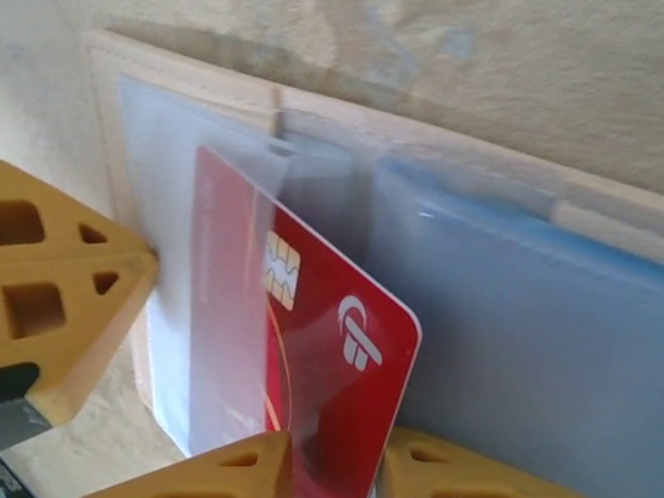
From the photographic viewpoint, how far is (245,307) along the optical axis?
99 mm

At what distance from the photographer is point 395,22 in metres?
0.07

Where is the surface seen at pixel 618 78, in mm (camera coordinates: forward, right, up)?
(60, 31, 18)

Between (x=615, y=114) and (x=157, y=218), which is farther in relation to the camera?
(x=157, y=218)

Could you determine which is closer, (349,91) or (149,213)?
(349,91)

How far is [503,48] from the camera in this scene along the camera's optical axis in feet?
0.22

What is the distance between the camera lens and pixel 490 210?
2.93 inches

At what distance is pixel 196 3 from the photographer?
0.316 feet

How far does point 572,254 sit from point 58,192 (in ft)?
0.33

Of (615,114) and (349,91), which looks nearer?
(615,114)

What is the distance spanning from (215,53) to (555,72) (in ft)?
0.19

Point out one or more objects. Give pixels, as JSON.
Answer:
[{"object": "bluish clear pocket", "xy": [566, 354]}]

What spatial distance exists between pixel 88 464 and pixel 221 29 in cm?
22.9

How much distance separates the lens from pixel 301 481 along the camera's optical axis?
0.10 metres

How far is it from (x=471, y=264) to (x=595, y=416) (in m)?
0.03

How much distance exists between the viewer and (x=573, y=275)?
0.07 m

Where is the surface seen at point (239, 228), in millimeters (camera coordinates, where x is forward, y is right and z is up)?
(96, -15, 4)

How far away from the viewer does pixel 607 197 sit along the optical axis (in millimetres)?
66
